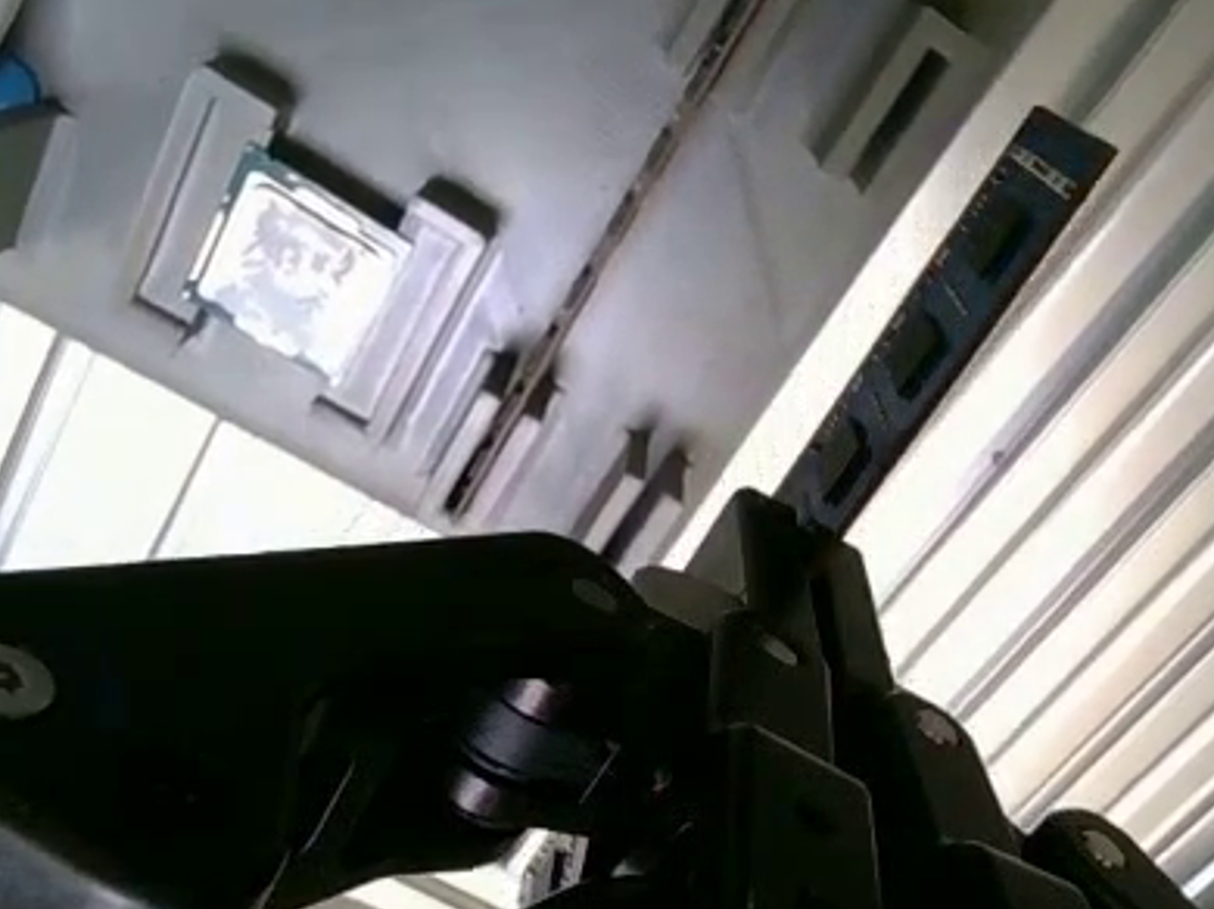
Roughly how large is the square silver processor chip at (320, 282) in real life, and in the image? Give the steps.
True span ≈ 3.7 cm
Endpoints: (217, 224), (379, 316)
Span in pixels = √((379 - 217)² + (316 - 224)²) = 186 px
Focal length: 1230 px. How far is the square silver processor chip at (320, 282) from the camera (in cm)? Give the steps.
Depth = focal length × true span / span in pixels = 1230 × 3.7 / 186 = 24.5 cm
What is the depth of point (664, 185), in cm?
26.3
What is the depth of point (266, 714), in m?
0.080
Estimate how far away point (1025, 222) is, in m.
0.138
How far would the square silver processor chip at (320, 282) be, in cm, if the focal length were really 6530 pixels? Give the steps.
Depth = focal length × true span / span in pixels = 6530 × 3.7 / 186 = 129.9 cm
